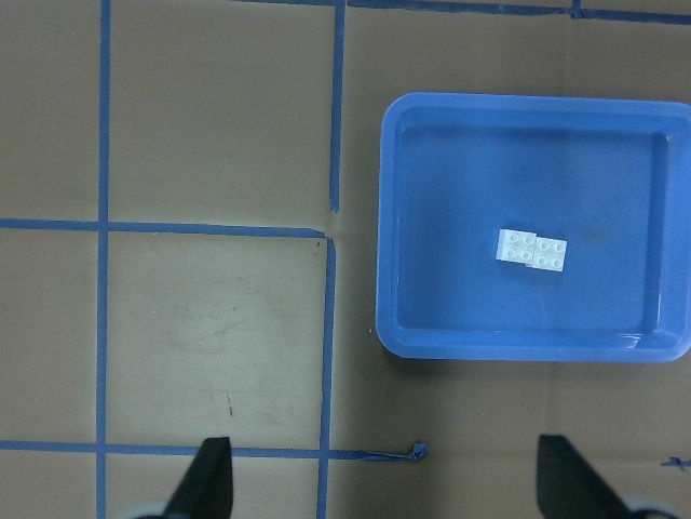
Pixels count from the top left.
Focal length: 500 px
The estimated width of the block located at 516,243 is 3.7 centimeters.
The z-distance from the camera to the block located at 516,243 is 51.8 centimeters.
